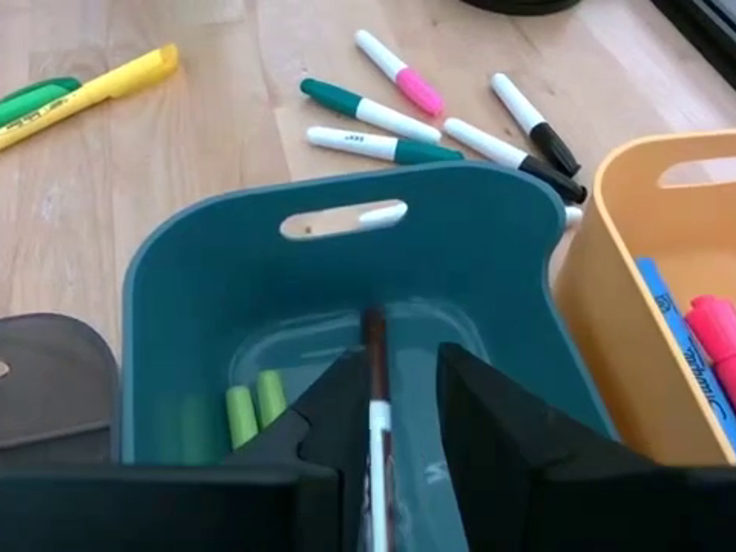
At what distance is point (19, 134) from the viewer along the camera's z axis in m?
0.269

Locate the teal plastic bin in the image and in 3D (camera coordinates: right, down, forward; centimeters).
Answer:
(335, 299), at (-1.5, 1.1, 21.8)

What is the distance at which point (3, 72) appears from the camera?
0.300 metres

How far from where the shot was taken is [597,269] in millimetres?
176

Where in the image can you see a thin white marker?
(379, 414)

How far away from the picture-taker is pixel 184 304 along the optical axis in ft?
0.567

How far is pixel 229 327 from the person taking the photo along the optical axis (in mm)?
203

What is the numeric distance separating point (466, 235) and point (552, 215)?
34 mm

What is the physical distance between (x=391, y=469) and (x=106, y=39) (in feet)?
1.064

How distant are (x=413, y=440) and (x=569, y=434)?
0.470 ft

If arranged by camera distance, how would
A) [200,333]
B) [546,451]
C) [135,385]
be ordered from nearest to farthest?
1. [546,451]
2. [135,385]
3. [200,333]

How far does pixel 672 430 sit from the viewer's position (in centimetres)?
15.0

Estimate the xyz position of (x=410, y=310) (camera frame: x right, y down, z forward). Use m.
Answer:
(0.019, 0.016, 0.228)

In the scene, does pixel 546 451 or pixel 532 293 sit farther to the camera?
pixel 532 293

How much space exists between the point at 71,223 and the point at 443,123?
0.702ft

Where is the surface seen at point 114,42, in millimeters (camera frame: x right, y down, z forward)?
(-169, -155, 323)

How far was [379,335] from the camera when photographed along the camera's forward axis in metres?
0.216

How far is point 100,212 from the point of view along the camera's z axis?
251mm

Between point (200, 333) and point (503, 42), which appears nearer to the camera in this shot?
point (200, 333)
